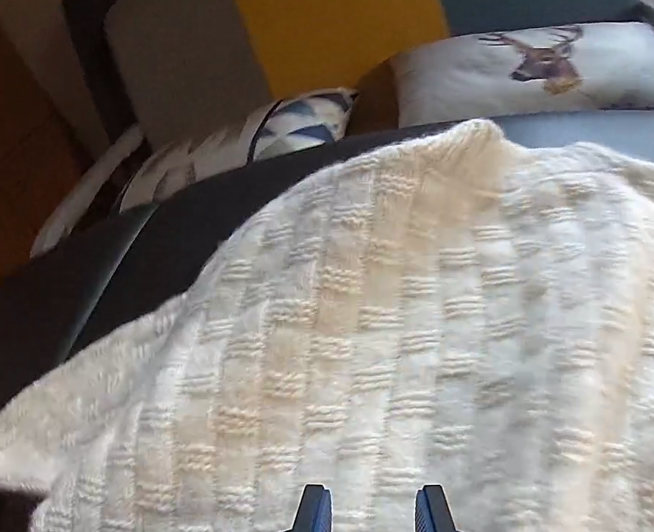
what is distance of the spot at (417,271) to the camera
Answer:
about 8.5 inches
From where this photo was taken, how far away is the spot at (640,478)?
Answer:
about 4.3 inches
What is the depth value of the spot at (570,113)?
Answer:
about 12.7 inches
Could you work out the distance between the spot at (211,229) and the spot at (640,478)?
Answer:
about 13.9 inches
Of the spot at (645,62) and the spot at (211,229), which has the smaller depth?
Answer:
the spot at (211,229)
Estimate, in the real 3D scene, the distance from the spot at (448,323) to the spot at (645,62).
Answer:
about 24.1 inches
